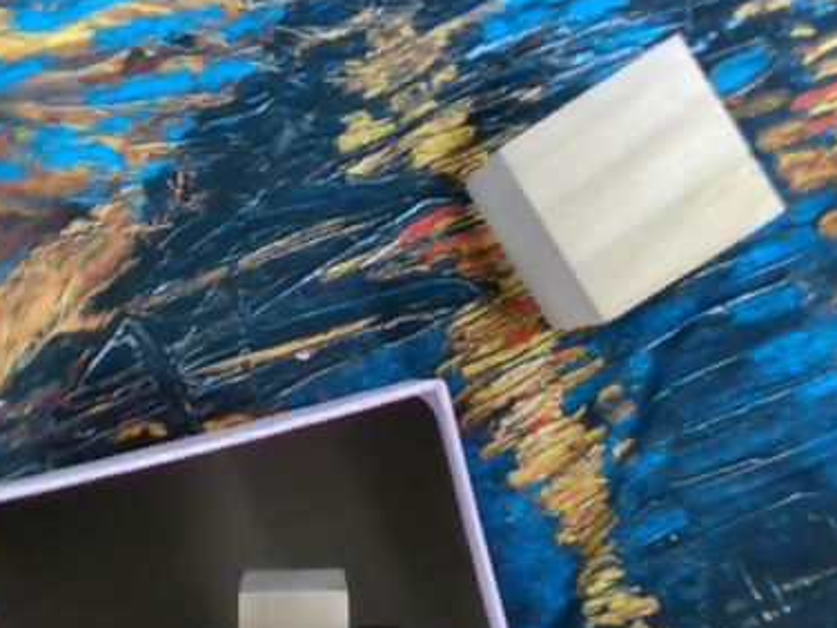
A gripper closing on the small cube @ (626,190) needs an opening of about 3.0 in.
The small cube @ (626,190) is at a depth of 11.4 in.
